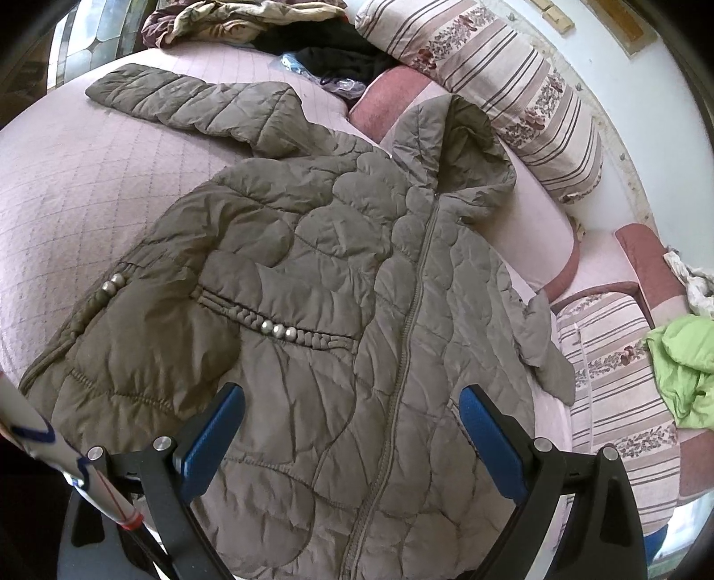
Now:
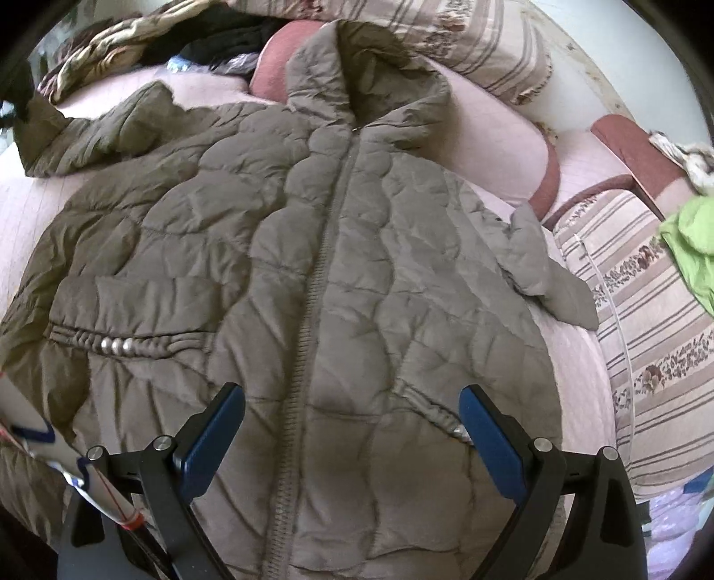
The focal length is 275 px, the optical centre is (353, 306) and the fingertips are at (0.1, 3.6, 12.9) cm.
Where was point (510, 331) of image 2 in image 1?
[512, 387]
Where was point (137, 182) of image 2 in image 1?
[290, 190]
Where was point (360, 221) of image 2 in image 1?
[435, 281]
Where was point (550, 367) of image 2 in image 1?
[533, 419]
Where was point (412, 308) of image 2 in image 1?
[462, 355]
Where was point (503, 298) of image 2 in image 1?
[511, 362]
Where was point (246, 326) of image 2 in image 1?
[378, 341]
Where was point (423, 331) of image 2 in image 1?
[465, 372]
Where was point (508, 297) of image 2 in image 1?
[515, 362]
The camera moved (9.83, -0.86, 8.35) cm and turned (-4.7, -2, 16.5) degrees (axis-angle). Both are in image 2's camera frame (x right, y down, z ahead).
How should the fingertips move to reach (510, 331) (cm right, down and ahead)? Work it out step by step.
In image 1: (512, 387)
Lens distortion: too large to triangulate
Depth by eye ≈ 24.5 cm
Right of the camera ≈ 15.9 cm
Down from the camera ≈ 2.5 cm
Offset = (right, down, depth) - fingertips = (15.9, 2.5, 24.5) - (0.1, 3.6, 12.9) = (15.8, -1.1, 11.6) cm
If I closed now, would that point be between the fingertips? no
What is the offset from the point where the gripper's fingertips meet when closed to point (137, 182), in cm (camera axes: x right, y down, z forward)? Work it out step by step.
In image 1: (290, 190)
Lens distortion: too large to triangulate
Depth by eye ≈ 16.5 cm
Right of the camera ≈ -19.0 cm
Down from the camera ≈ -10.9 cm
Offset = (right, down, depth) - fingertips = (-19.0, -10.9, 16.5) - (0.1, 3.6, 12.9) = (-19.1, -14.5, 3.6) cm
If I closed now, would that point be between the fingertips? no
